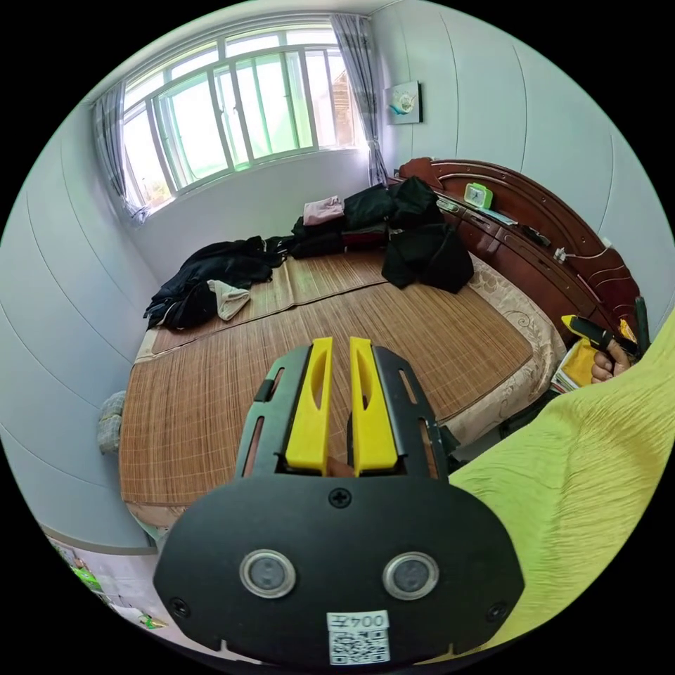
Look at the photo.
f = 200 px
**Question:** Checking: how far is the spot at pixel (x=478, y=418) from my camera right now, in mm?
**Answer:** The depth is 525 mm.

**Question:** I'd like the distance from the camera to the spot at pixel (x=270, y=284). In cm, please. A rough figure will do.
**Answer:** I'd say 103 cm.

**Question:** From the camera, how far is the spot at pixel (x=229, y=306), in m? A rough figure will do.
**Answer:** Roughly 0.90 m from the viewpoint.

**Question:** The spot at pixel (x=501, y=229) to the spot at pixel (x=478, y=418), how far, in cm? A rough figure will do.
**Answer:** About 97 cm.

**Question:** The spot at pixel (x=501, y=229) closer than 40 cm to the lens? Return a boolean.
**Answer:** false

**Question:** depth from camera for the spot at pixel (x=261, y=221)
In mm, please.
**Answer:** Around 1726 mm.

